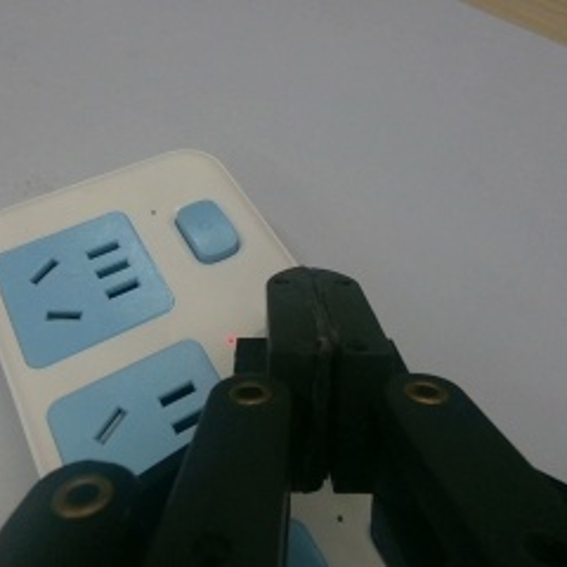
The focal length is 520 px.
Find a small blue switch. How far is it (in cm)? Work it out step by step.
Location: (206, 230)
Endpoints: (189, 242), (228, 219)
Size in pixels = sqrt((228 - 189)**2 + (242 - 219)**2) = 45 px
Real size ~ 1.2 cm
Distance from the camera = focal length * real size / size in pixels = 520 * 1.2 / 45 = 13.9 cm
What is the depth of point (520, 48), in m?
0.24
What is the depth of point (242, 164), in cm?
18.7
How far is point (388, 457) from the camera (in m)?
0.07
